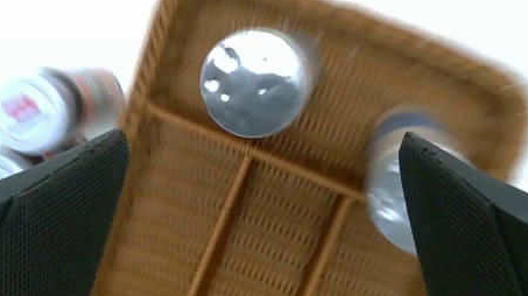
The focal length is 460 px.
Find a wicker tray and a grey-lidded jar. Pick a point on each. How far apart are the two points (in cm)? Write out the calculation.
Wicker tray: pixel (246, 254), depth ≈ 42.6 cm
Grey-lidded jar: pixel (259, 76), depth ≈ 25.6 cm
Offset across the image ≈ 16.2 cm
Depth offset = 42.6 - 25.6 = 17.0 cm
Distance = sqrt(offset across the image^2 + depth offset^2) = sqrt(16.2^2 + 17.0^2) = 23.5 cm
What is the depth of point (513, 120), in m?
0.336
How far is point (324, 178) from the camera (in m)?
0.357
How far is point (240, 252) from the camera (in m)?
0.427
